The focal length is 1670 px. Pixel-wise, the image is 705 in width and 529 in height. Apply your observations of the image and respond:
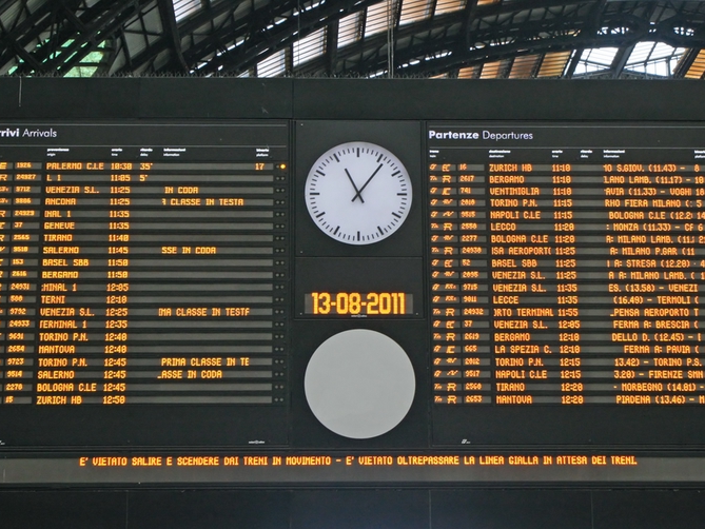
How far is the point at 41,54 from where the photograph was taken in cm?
2588

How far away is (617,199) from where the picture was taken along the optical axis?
1092cm

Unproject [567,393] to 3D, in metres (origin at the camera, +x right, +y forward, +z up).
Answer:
(1.36, 10.55, -0.81)

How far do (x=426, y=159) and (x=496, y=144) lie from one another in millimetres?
485

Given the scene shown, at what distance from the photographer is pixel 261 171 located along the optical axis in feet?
35.7

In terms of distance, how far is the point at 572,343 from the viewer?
1061 cm

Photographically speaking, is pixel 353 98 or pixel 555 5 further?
pixel 555 5

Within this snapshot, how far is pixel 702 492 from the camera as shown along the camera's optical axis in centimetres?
1042

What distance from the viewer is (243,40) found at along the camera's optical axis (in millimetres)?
32094

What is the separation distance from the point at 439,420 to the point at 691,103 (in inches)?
109

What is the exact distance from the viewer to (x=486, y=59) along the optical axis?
3922cm

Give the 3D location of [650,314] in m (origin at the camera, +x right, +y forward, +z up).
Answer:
(1.90, 10.66, -0.32)

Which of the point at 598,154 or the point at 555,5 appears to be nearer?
the point at 598,154

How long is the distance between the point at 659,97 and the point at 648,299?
57.4 inches

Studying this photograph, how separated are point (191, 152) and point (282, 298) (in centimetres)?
116

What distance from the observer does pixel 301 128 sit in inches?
432

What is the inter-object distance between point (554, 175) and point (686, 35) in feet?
91.6

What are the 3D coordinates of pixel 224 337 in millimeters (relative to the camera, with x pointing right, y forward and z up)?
(-803, 10539, -461)

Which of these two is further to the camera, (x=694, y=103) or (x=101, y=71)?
(x=101, y=71)

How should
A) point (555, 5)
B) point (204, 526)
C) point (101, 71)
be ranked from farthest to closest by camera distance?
1. point (555, 5)
2. point (101, 71)
3. point (204, 526)

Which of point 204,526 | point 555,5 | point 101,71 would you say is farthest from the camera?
point 555,5

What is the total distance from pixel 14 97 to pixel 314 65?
24691 millimetres

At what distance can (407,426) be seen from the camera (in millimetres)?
10461
